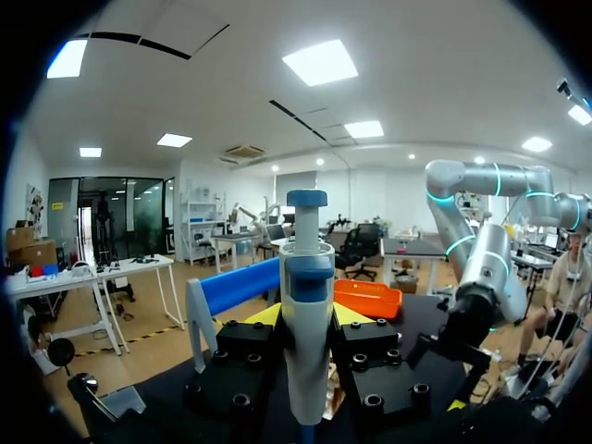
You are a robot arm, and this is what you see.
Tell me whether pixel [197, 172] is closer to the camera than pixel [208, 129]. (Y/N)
N
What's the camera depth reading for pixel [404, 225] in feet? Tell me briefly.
About 16.2 ft.
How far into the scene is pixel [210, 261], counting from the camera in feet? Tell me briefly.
It's roughly 14.2 ft from the lens.
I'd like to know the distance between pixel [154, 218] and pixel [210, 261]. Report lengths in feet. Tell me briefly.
Around 7.8 ft, point to point.
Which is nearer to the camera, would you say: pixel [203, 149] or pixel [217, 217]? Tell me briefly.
It's pixel [203, 149].
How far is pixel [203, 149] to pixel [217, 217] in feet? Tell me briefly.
roughly 6.3 ft
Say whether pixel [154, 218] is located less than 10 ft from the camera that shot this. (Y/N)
N
